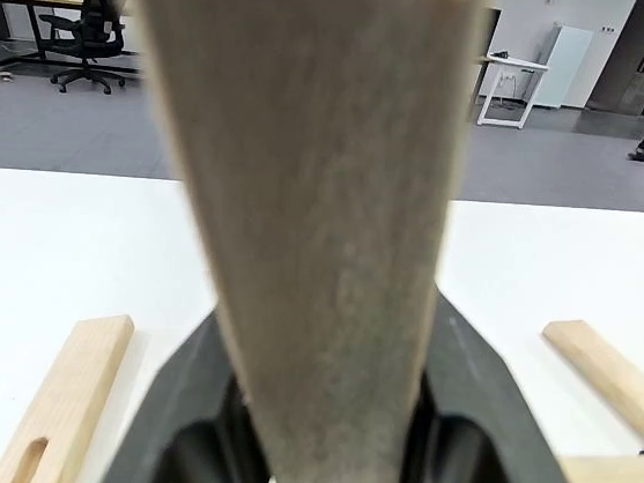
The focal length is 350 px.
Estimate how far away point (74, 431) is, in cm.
20.8
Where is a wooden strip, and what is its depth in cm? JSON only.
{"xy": [67, 421], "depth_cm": 21.3}
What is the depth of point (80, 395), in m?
0.23
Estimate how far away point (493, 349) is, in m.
0.06
